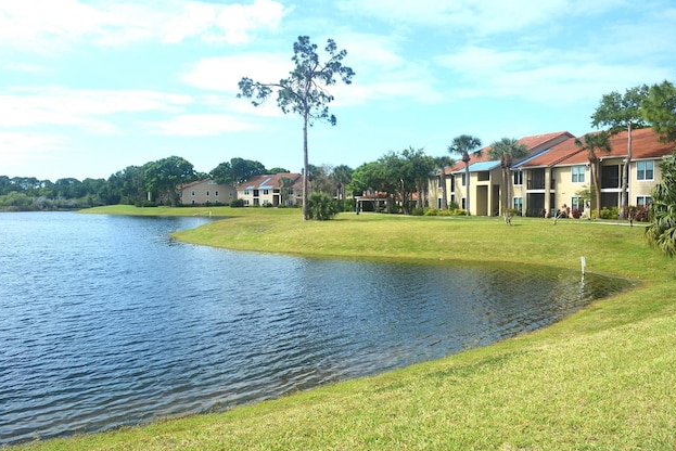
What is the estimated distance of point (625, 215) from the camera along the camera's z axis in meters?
54.4

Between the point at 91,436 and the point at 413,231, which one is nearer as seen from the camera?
the point at 91,436

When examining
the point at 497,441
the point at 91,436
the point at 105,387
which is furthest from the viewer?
the point at 105,387

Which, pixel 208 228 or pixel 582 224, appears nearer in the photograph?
pixel 582 224

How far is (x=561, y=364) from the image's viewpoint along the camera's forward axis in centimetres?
1067

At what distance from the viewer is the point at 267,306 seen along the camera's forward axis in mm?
22389

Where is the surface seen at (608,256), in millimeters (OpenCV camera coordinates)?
(17245, 1975, 33764)

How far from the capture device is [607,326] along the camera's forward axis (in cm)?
1638

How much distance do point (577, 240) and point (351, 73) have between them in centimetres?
3255

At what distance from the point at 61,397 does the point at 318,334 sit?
7790 mm

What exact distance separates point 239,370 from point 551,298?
15.3 metres

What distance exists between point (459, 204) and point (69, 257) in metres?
55.3

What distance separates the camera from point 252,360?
14.9m

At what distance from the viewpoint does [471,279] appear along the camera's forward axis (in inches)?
1144

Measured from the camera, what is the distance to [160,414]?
1133 cm

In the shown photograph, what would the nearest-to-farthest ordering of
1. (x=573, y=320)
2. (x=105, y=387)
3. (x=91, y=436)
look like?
(x=91, y=436) < (x=105, y=387) < (x=573, y=320)

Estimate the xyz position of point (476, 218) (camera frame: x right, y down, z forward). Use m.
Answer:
(16.59, -0.84, 63.26)

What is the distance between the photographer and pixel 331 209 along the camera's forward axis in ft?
202

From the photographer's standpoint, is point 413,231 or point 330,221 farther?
point 330,221

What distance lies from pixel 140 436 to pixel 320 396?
3619mm

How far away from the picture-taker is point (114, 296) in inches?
966

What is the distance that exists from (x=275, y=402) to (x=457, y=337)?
7636mm

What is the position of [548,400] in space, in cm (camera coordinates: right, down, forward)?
(341, 284, 859)
